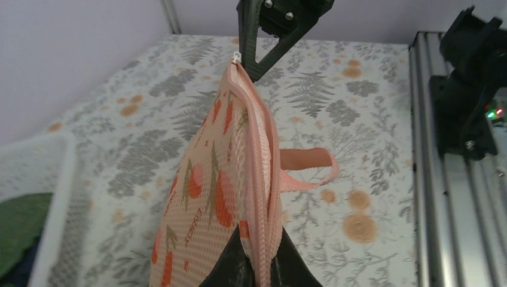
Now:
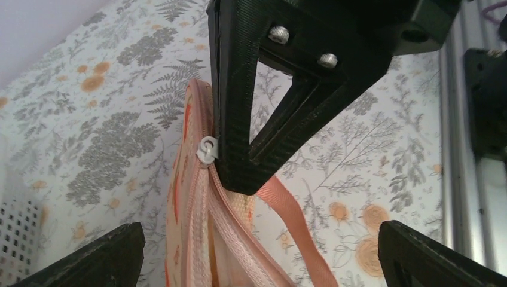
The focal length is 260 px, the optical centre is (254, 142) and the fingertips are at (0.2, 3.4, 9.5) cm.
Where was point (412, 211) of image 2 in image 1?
[389, 194]
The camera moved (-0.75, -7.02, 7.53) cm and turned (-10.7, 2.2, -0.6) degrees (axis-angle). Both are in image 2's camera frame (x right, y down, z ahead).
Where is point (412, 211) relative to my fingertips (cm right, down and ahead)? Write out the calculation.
In image 1: (389, 194)
Lens distortion: small
With the camera's turn undone = (389, 194) rotated by (10.7, -2.2, 0.6) degrees = (374, 146)
Shift in y = 146 - 211 = -65 px
Pixels from centre = 146 - 142 = 4 px
Depth = (focal length * move down - pixels from centre * move ahead) / shift = (260 * (-7.02) - 4 * 7.53) / (-65) = (-1825.2 - 30.12) / (-65) = -1855.32 / (-65) = 28.5 cm
Right of the camera: about 17.5 cm
Down from the camera: about 7.7 cm
Offset = (right, down, depth) - fingertips = (17.5, 7.7, 28.5) - (0.2, 3.4, 9.5) = (17.3, 4.3, 19.0) cm
Would closing now pinch that exact spot? no
